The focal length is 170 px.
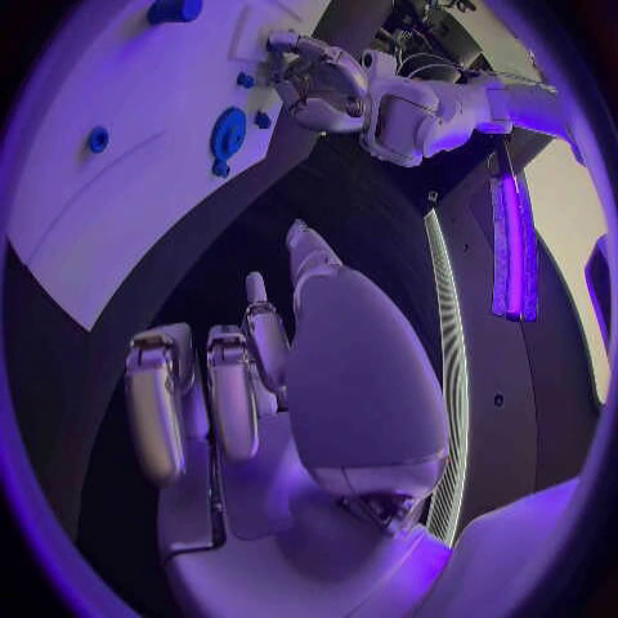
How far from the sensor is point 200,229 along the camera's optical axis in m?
0.266

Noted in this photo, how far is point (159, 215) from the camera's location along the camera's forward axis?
14.8 centimetres

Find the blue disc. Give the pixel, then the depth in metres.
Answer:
[228, 133], 0.161 metres

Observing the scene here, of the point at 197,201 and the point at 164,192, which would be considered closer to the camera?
the point at 164,192

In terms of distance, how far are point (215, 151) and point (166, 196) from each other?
0.251 feet

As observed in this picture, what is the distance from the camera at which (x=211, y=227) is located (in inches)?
11.85

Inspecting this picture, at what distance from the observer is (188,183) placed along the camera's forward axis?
0.551ft

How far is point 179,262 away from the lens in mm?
251

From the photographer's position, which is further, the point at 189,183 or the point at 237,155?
the point at 237,155

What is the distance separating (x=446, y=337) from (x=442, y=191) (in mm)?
2089

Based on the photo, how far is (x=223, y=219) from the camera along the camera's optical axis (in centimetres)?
33.1

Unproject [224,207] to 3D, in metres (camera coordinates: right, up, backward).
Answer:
(-0.164, 0.166, -0.307)

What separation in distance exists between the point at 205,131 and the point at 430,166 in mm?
3065

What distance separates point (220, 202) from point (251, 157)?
0.303ft

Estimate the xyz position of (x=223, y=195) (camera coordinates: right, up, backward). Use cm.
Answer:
(-15.2, 17.0, -27.3)

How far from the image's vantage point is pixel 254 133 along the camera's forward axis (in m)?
0.228

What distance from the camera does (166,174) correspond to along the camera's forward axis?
0.413 feet

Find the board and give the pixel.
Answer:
(77,218)

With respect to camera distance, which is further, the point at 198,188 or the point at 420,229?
the point at 420,229
